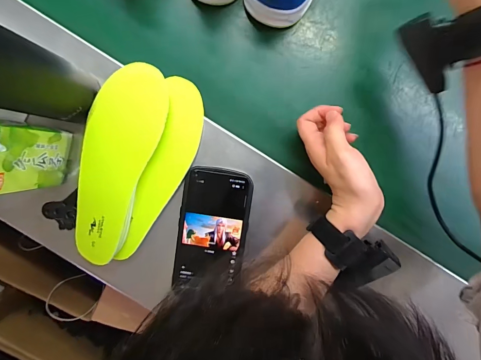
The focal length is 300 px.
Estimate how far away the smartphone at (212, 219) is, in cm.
35.1
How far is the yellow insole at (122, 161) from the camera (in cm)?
33.9
